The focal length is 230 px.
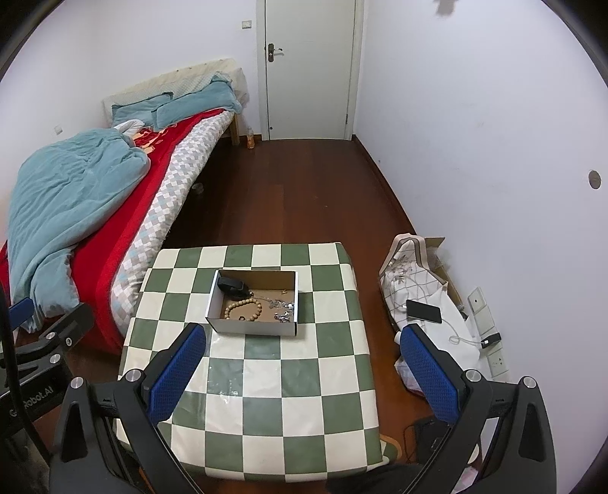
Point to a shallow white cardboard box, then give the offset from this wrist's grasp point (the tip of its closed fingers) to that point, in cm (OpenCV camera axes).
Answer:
[251,328], offset (-10.5, 10.5, 32.4)

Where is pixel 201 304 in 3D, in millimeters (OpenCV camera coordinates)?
(-243, 113, 524)

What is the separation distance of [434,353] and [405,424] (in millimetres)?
921

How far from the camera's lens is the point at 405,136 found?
1203 mm

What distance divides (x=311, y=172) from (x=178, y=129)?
42.58 inches

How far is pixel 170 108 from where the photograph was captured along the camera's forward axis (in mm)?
1477

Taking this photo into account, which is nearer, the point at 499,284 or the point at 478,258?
the point at 499,284

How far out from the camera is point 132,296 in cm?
53.3

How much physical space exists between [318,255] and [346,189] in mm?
1167

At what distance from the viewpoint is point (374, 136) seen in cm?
171.1

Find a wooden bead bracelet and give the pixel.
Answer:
(243, 307)

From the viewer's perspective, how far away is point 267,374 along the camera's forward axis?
16.81 inches

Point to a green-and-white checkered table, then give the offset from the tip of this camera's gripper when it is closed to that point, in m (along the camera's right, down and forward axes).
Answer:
(266, 384), offset (-0.072, 0.213, 0.284)

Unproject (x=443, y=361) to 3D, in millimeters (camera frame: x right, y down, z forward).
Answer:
(57, 42, 76)

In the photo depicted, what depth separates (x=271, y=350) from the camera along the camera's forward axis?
0.461 metres

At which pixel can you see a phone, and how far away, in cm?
[424, 311], 78.3 cm

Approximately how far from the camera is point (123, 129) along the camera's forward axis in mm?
1311

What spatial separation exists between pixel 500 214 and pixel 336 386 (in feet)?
2.486

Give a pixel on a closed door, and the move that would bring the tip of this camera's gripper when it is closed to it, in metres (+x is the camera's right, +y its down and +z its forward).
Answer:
(310, 68), offset (0.070, -1.785, 1.519)

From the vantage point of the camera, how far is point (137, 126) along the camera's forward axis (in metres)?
1.410

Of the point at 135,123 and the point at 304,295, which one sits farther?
the point at 135,123

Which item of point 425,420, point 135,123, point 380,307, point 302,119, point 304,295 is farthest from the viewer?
point 302,119
